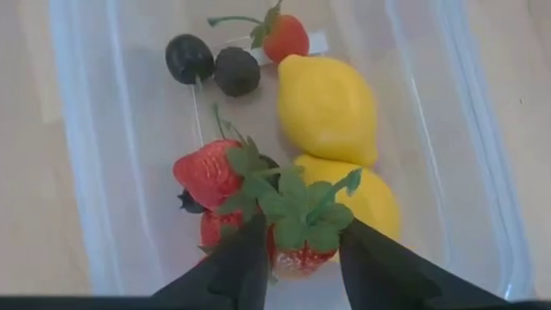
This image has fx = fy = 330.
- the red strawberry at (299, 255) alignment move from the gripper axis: Left by 0.002 meters and down by 0.000 meters.
